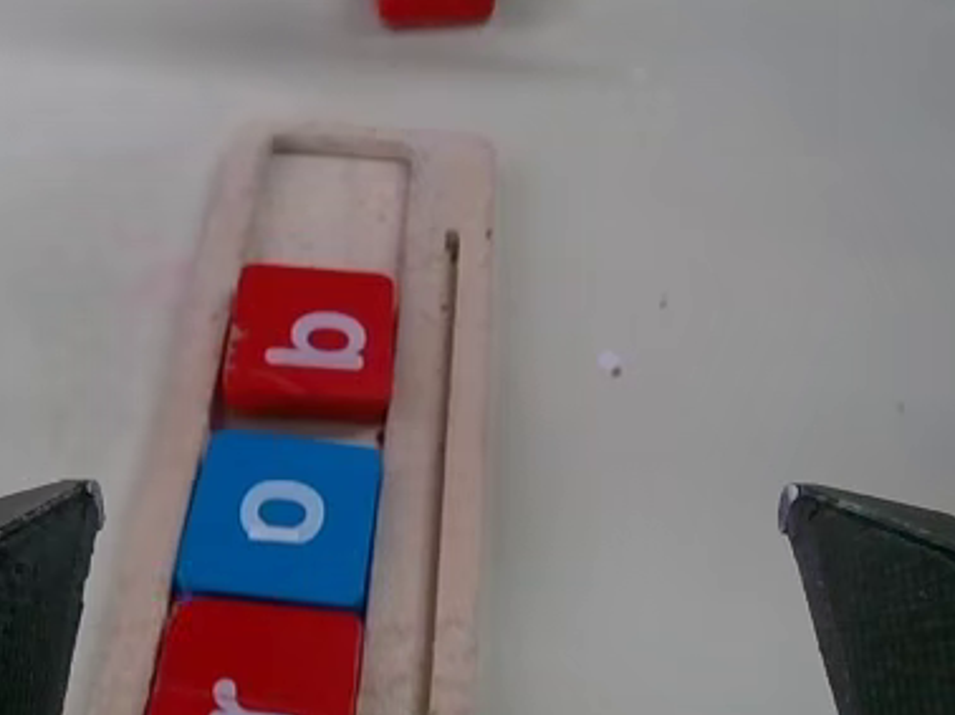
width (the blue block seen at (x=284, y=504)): 31 mm
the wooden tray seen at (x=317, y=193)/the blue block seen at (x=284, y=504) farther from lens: the wooden tray
